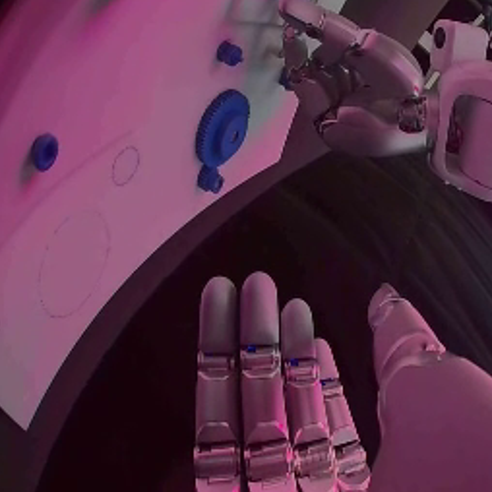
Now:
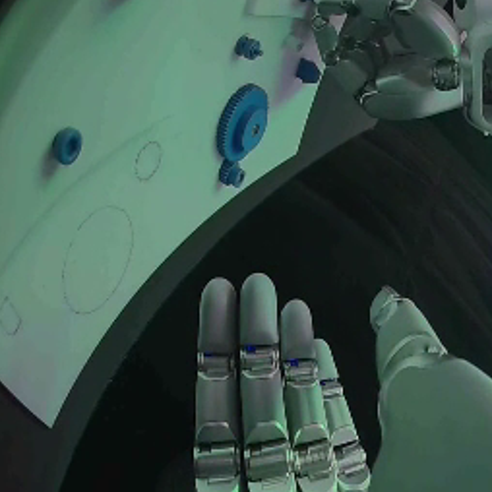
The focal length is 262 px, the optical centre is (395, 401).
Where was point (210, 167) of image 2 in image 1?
[188, 172]
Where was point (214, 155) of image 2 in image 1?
[192, 161]
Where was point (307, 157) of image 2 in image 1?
[288, 166]
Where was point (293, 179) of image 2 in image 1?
[276, 186]
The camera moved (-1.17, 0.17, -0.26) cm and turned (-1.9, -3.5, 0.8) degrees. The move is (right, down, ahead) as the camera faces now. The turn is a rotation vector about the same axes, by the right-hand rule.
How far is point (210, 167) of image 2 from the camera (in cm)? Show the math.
Match in image 1: (188, 172)
Lens distortion: too large to triangulate
Estimated depth ≈ 17.0 cm
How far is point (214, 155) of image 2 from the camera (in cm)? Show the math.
Match in image 1: (192, 161)
Lens distortion: too large to triangulate
Estimated depth ≈ 16.5 cm
